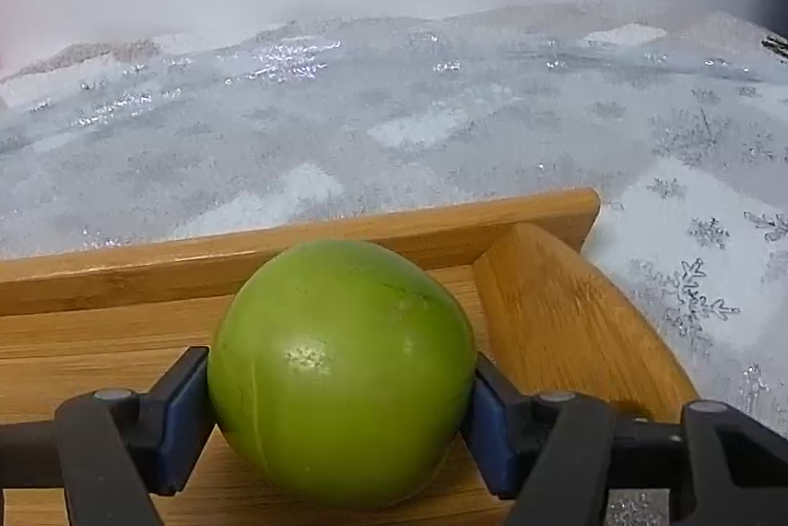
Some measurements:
the green apple est. width: 1.8 in
further back: the green apple or the tray: the tray
